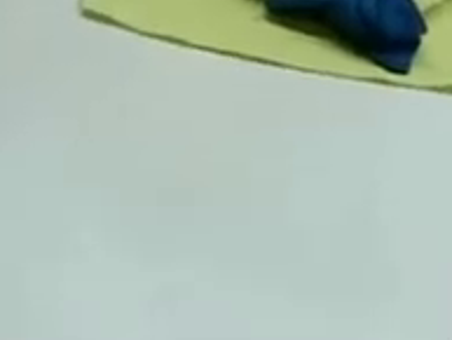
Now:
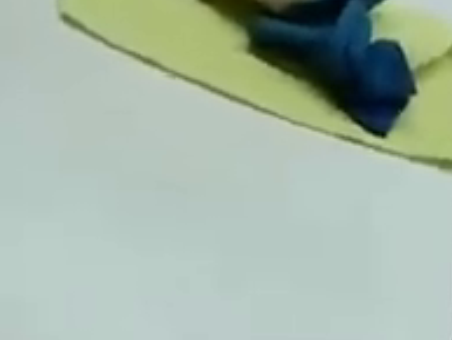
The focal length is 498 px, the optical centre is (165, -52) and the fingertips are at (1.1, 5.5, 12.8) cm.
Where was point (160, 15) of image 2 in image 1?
out of view
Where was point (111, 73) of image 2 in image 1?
[136, 56]
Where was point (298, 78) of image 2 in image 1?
[317, 35]
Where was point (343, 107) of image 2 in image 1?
[363, 53]
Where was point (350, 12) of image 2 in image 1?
out of view
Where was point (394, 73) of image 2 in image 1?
[404, 17]
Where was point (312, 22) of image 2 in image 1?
out of view
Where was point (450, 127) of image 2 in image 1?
out of view
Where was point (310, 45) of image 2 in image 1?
[323, 5]
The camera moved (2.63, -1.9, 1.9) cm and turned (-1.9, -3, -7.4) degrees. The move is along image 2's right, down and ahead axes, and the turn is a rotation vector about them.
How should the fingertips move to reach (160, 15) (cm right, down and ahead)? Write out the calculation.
Same point in image 1: out of view, so can't triangulate
Depth ≈ 34.8 cm
Right of the camera = (x - centre x) * depth / focal length = (160 - 165) * 34.8 / 498 = -0.3 cm
Down from the camera = (y - centre y) * depth / focal length = (15 - (-52)) * 34.8 / 498 = 4.7 cm
Offset = (right, down, depth) - fingertips = (-0.3, 4.7, 34.8) - (1.1, 5.5, 12.8) = (-1.4, -0.8, 22.0) cm
Between the fingers? no
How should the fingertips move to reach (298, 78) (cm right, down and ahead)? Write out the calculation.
Same point in image 1: (317, 35)
Lens distortion: significant, but it mostly cancels in the depth
Without the rotation = (317, 35) rotated by (1.9, 3, 7.4) degrees = (333, 40)
Disparity in y = 40 - 78 = -38 px
Pixels from centre = 40 - (-52) = 92 px
Depth = (focal length * move down - pixels from centre * move ahead) / disparity = (498 * (-1.9) - 92 * 1.9) / (-38) = (-946.2 - 174.8) / (-38) = -1121 / (-38) = 29.5 cm
Right of the camera ≈ 8.3 cm
Down from the camera ≈ 8.1 cm
Offset = (right, down, depth) - fingertips = (8.3, 8.1, 29.5) - (1.1, 5.5, 12.8) = (7.2, 2.6, 16.7) cm
Between the fingers? no
